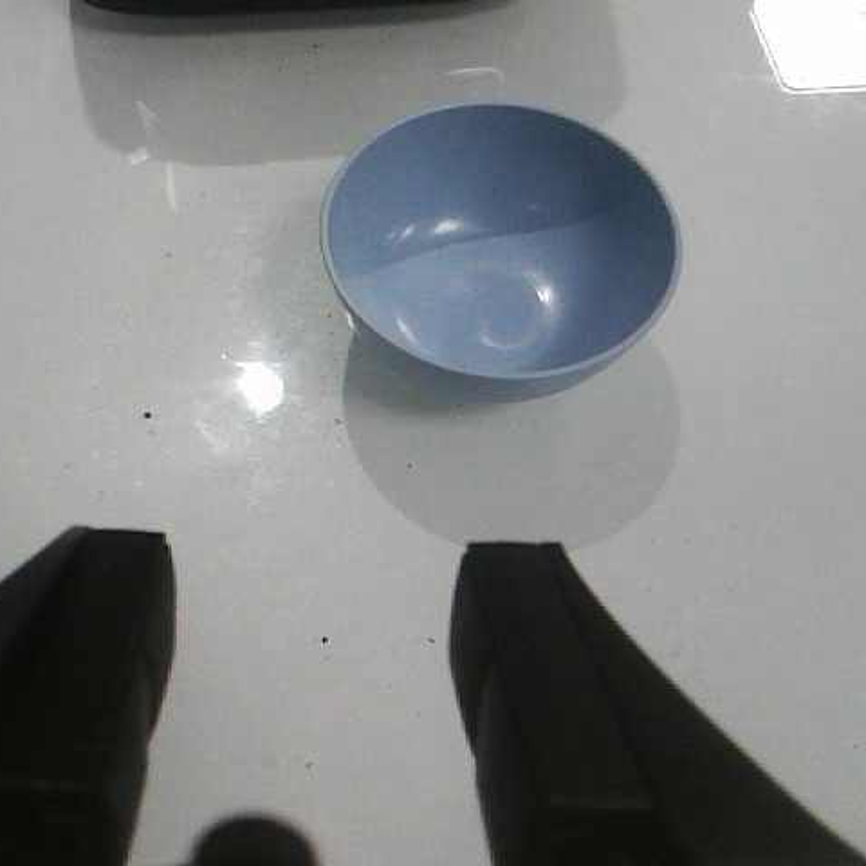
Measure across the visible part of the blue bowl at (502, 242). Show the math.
Real size: about 13.4 cm
Edges: (324, 206), (673, 276)
Apparent size = sqrt((673 - 324)^2 + (276 - 206)^2) = 356 px
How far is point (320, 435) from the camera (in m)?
0.360
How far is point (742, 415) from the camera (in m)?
0.358
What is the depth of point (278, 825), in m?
0.289
